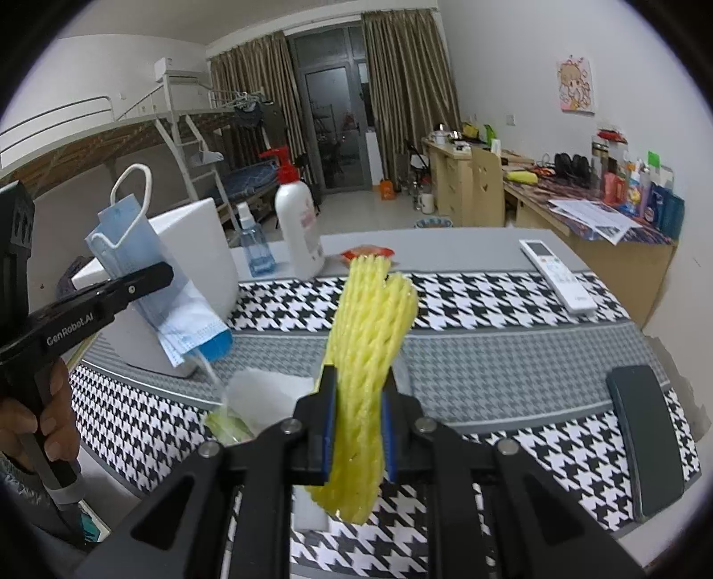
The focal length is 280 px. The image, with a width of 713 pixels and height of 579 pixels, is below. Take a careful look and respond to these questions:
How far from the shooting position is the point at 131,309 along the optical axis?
0.23 meters

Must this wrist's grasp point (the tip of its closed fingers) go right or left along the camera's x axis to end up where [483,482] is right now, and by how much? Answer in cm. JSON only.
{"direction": "right", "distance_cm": 3.5}

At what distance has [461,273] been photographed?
377 millimetres

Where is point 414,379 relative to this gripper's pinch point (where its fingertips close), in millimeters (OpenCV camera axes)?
(53, 35, 117)

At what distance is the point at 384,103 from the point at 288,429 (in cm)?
390.1

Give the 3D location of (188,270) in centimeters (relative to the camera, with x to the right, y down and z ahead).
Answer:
(-19.1, -3.8, 26.7)

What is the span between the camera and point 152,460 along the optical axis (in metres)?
0.19

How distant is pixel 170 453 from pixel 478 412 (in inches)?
11.78

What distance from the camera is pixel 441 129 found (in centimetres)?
271.7

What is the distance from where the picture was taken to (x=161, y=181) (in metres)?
2.27

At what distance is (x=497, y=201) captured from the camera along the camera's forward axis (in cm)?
93.6

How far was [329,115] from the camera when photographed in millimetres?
3197

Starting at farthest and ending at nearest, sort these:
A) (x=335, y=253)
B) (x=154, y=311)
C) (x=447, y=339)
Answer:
1. (x=335, y=253)
2. (x=447, y=339)
3. (x=154, y=311)

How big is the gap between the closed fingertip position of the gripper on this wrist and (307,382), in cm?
12.8

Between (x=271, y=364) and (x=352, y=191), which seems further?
(x=352, y=191)

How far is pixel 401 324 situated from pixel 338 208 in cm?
334.1

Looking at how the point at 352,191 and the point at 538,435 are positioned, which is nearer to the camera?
the point at 538,435

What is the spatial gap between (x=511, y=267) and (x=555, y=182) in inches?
32.65

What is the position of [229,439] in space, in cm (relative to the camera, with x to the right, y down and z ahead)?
(-9.6, 10.3, 17.2)

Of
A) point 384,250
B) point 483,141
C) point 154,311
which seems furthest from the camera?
point 483,141

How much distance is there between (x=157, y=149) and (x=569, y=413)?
3.63 m

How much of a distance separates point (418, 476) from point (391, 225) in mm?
2614

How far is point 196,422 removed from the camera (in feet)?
0.75

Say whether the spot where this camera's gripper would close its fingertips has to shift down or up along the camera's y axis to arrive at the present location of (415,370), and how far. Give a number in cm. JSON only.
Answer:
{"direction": "down", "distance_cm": 2.8}

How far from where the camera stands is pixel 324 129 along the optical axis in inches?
131.33

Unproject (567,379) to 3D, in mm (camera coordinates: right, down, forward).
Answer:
(209, 76, 204)
